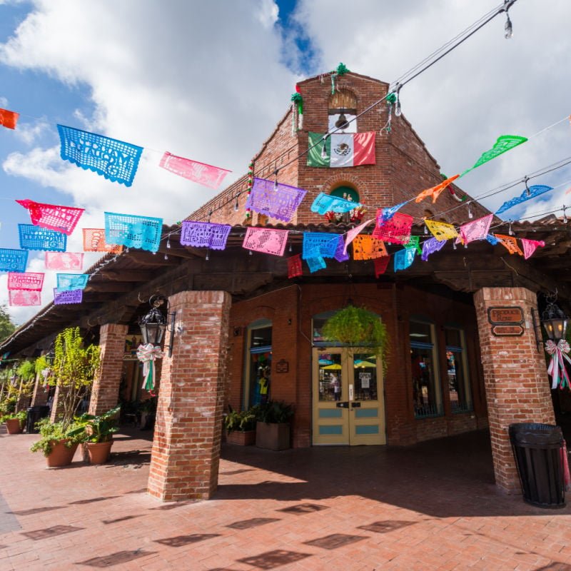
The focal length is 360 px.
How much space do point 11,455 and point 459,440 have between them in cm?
1066

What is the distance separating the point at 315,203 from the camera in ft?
17.1

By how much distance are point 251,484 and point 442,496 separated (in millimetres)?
2804

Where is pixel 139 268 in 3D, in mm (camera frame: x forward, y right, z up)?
(6648, -2720, 326)

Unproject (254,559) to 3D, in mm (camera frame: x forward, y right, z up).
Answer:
(3283, -286, -2519)

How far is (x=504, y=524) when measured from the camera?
406 centimetres

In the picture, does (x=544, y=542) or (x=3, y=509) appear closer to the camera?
(x=544, y=542)

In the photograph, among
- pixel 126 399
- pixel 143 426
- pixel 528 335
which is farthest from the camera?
pixel 126 399

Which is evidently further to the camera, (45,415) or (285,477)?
(45,415)

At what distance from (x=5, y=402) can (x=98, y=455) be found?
35.6 feet

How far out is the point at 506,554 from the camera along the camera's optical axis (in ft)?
11.0

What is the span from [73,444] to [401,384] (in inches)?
283

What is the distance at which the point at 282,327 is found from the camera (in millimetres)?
9156

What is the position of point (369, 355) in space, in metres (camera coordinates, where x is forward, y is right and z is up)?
(8.59, 2.02, -1.69)

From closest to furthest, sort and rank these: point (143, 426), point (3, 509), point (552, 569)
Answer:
point (552, 569) < point (3, 509) < point (143, 426)

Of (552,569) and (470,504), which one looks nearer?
(552,569)

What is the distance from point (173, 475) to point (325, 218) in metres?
6.51

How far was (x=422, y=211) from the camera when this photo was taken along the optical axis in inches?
411

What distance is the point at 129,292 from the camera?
8.24 meters

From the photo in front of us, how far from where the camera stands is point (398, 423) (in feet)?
27.6

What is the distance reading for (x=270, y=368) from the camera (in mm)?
9742

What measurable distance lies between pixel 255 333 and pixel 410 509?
6504 mm

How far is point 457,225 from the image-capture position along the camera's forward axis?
16.5ft
